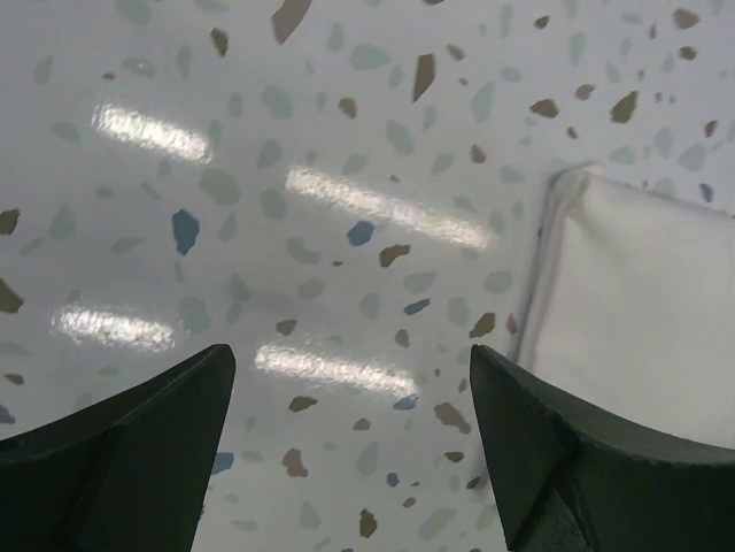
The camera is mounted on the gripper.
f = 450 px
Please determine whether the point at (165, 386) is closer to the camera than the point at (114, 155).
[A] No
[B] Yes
[B] Yes
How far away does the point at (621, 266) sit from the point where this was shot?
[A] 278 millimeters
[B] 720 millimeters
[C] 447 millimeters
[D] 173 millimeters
[A] 278 millimeters
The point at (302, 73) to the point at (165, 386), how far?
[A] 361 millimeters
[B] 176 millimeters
[B] 176 millimeters
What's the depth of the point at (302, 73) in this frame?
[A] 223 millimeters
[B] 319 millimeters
[A] 223 millimeters
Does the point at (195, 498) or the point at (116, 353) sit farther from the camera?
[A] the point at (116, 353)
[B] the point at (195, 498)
[A] the point at (116, 353)
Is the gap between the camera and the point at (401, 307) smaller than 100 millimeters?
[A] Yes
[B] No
[B] No
